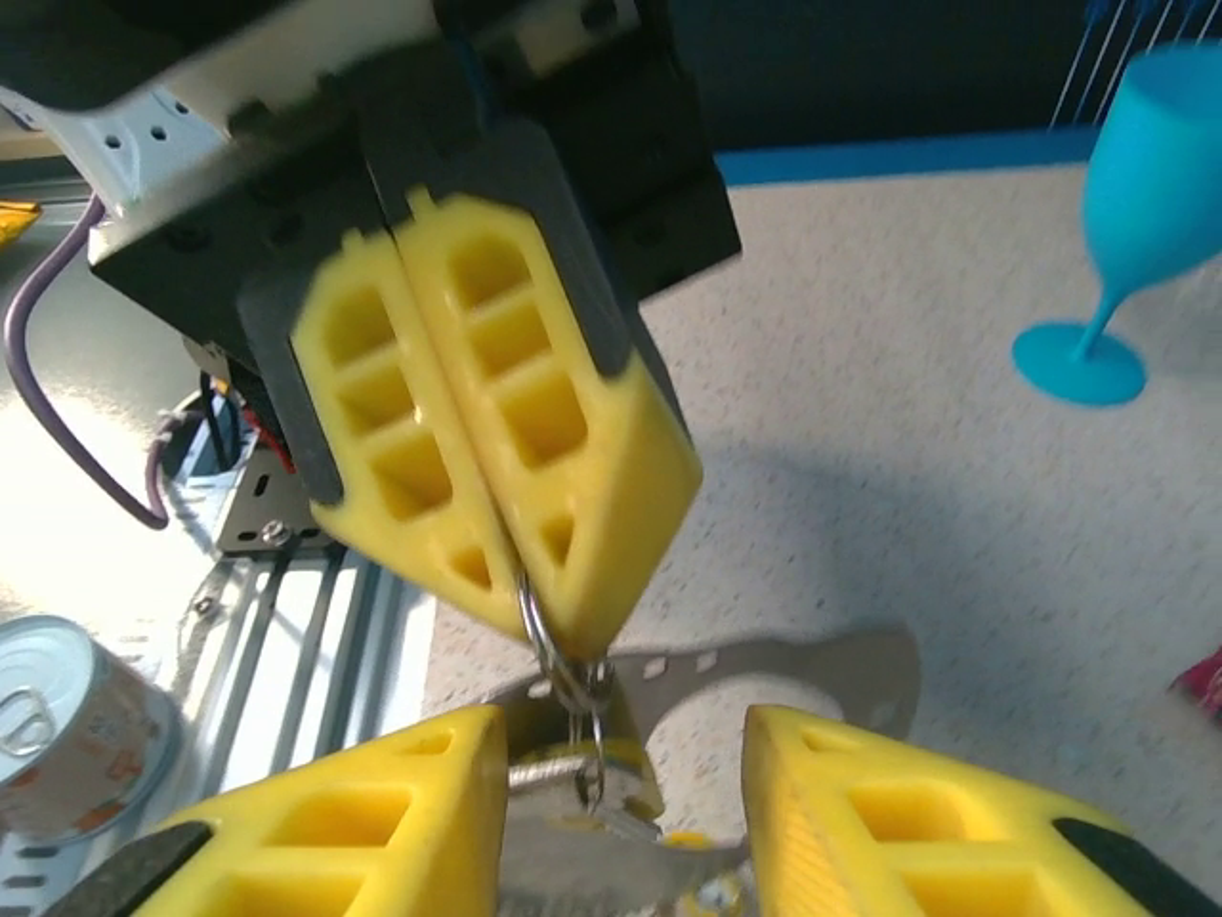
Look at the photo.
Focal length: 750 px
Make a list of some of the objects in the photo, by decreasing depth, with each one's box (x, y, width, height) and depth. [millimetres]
- blue wine glass: [1012, 42, 210, 365], 339 mm
- tin can: [0, 615, 179, 227], 287 mm

